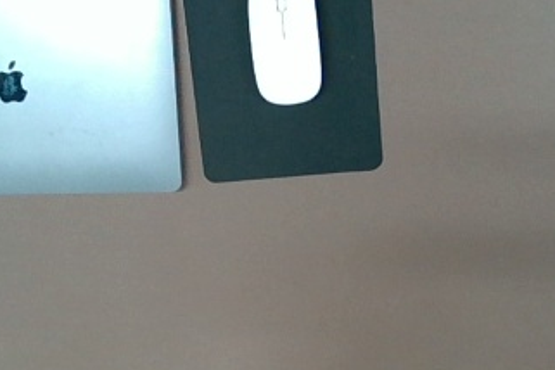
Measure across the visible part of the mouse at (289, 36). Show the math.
Real size ≈ 5.8 cm
Opposite edges: (251, 40), (319, 33)
Size in pixels = √((319 − 251)² + (40 − 33)²) = 68 px
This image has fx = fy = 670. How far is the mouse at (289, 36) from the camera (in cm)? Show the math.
Distance = focal length × real size ÷ size in pixels = 670 × 5.8 ÷ 68 = 57.1 cm
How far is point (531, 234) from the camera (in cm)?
61.9
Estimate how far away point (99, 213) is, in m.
0.630
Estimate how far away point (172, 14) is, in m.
0.585
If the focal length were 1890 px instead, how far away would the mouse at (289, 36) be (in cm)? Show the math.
Distance = focal length × real size ÷ size in pixels = 1890 × 5.8 ÷ 68 = 161.2 cm
